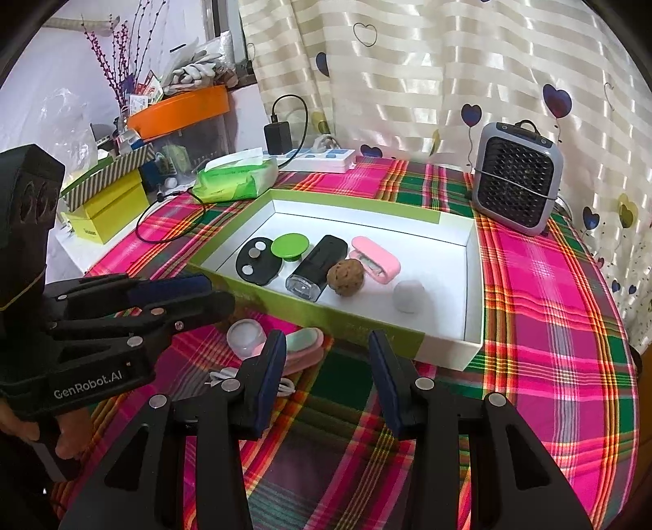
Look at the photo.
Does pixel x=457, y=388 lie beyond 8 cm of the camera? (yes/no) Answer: yes
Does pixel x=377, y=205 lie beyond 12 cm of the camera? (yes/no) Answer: yes
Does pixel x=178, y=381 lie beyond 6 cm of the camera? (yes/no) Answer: yes
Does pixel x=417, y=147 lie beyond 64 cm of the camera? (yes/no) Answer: no
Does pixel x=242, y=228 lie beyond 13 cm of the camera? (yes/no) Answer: yes
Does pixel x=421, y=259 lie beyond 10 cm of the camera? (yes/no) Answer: yes
